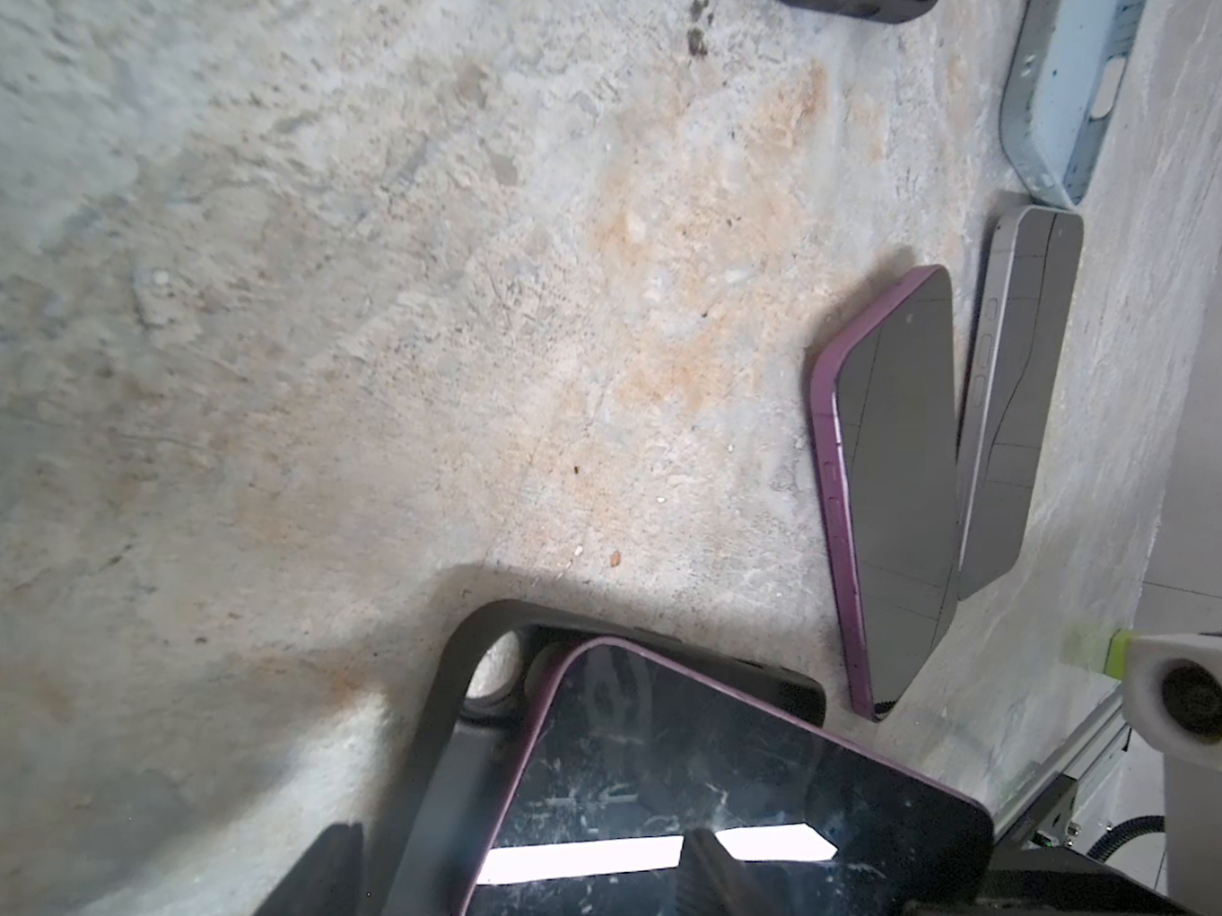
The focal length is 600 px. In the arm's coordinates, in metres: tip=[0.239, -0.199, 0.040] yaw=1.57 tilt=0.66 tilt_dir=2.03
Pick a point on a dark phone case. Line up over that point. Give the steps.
Dark phone case: pixel (428, 775)
Where the gripper would land: (439, 773)
Offset right in the image ≈ -0.002 m
Offset up in the image ≈ 0.000 m
Image right, in the arm's axes = (cos(yaw), sin(yaw)) = (cos(1.57), sin(1.57)) = (0.001, 1.000)
Image up, in the arm's axes = (-sin(yaw), cos(yaw)) = (-1.000, 0.001)
Move = offset right · image right + offset up · image up = -0.002 · (0.001, 1.000) + 0.000 · (-1.000, 0.001) = (0.000, -0.002) m
Target = tip + move = (0.239, -0.199) + (0.000, -0.002) = (0.239, -0.201) m
Length of the move = √(0.000² + (-0.002)²) = 0.002 m
Lined up already (within 0.02 m)? 0.002 < 0.02, so yes
